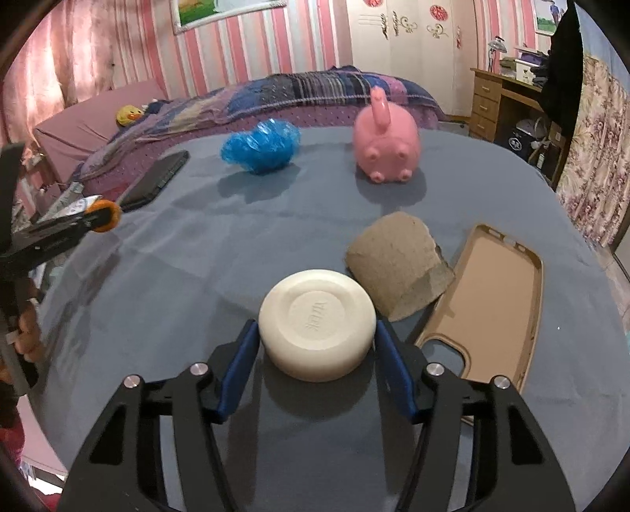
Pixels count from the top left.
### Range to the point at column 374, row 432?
9 centimeters

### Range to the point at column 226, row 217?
23 centimeters

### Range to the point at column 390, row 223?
14 centimeters

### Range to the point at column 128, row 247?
22 centimeters

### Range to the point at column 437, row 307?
13 centimeters

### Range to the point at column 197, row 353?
13 centimeters

